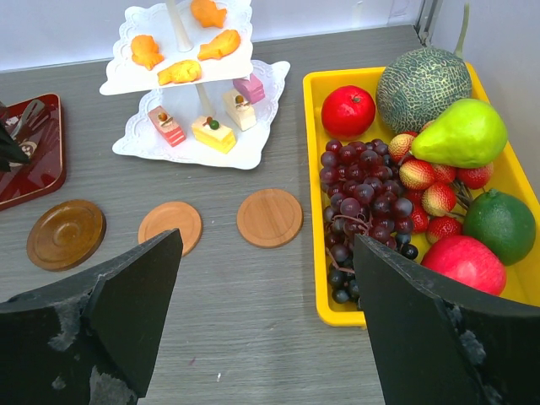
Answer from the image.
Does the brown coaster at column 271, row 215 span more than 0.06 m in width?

Yes

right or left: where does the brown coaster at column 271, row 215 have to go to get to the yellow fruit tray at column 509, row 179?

Right

